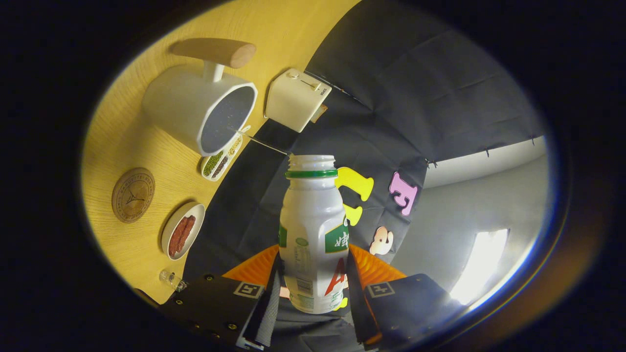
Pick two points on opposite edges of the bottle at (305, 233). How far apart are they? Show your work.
Actual size ≈ 4.9 cm
Opposite edges: (278, 233), (348, 234)
Size in pixels = √((348 − 278)² + (234 − 233)²) = 70 px
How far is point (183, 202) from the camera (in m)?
0.278
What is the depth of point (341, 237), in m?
0.104
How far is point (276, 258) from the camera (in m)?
0.111
